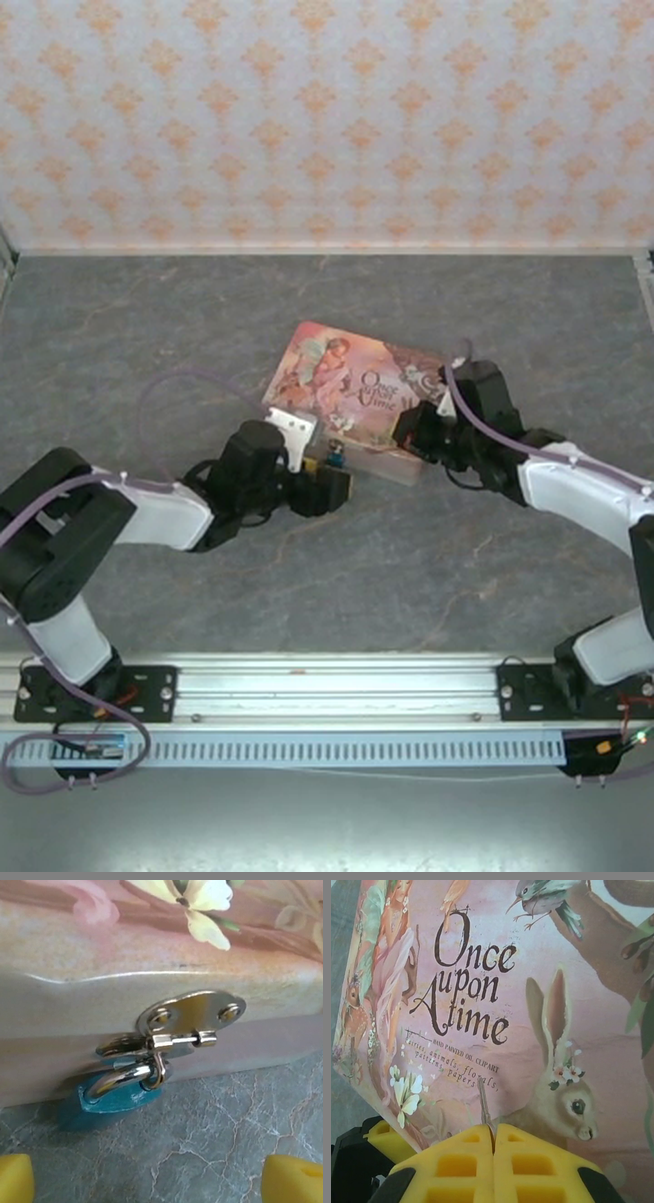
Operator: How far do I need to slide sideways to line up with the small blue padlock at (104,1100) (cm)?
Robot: left: 1 cm
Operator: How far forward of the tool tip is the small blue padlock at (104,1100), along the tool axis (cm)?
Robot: around 1 cm
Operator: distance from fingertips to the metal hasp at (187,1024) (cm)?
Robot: around 5 cm
